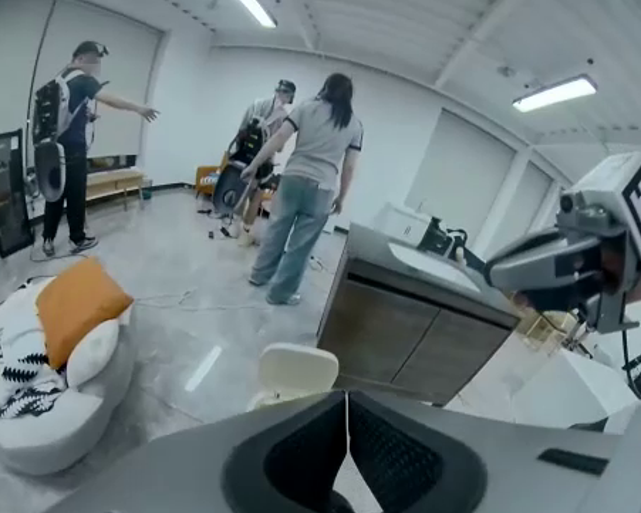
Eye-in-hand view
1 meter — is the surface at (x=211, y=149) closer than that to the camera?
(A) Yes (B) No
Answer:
B
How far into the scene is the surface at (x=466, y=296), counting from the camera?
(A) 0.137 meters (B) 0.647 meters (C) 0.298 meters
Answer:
B
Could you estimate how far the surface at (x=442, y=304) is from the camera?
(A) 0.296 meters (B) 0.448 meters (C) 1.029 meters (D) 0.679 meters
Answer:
D
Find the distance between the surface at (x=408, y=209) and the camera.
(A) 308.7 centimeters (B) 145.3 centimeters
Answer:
A
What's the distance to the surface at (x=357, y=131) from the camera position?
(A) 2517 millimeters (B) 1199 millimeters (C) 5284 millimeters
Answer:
B
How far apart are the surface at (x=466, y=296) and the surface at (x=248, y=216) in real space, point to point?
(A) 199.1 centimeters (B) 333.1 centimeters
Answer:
A
